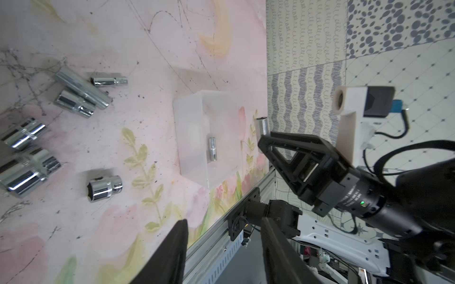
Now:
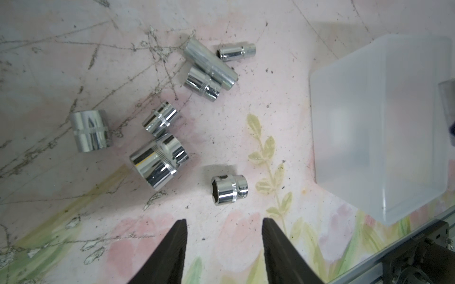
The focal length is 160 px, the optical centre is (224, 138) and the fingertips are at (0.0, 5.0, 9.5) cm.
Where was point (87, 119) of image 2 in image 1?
out of view
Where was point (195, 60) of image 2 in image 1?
[67, 84]
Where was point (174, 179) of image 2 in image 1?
[41, 188]
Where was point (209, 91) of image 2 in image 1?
[82, 110]
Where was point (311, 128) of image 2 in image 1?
[176, 137]
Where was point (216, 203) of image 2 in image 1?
[91, 201]
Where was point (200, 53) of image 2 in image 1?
[73, 79]
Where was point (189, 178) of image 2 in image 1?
[60, 185]
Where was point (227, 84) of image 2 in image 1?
[101, 105]
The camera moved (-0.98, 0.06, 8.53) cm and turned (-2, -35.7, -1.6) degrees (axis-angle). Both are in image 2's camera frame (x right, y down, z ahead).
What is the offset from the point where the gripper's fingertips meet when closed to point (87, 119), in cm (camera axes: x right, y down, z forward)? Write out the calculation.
Same point in image 1: out of view, so can't triangulate
Depth by eye ≈ 10.6 cm
Right of the camera = (x - centre x) × depth / focal length = (87 - 224) × 10.6 / 160 = -9.1 cm
Down from the camera = (y - centre y) × depth / focal length = (119 - 138) × 10.6 / 160 = -1.3 cm
Offset = (right, down, depth) - fingertips = (-9.1, -1.3, 10.6) - (0.0, 5.0, 9.5) = (-9.1, -6.3, 1.1) cm
Between the fingers? no
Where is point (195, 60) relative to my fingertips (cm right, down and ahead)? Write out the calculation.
Same point in image 1: (67, 84)
Lens distortion: small
Without the rotation = (67, 84) rotated by (2, 35.7, 1.6) degrees = (200, 92)
Shift in y = 92 - 60 = 32 px
Pixels from centre = 92 - 138 = -46 px
Depth = (focal length × move down - pixels from centre × move ahead) / shift = (160 × 0.06 - (-46) × 8.53) / 32 = (9.6 - (-392.38)) / 32 = 401.98 / 32 = 12.6 cm
Right of the camera ≈ -2.3 cm
Down from the camera ≈ -5.7 cm
Offset = (right, down, depth) - fingertips = (-2.3, -5.7, 12.6) - (0.0, 5.0, 9.5) = (-2.3, -10.7, 3.1) cm
Between the fingers? no
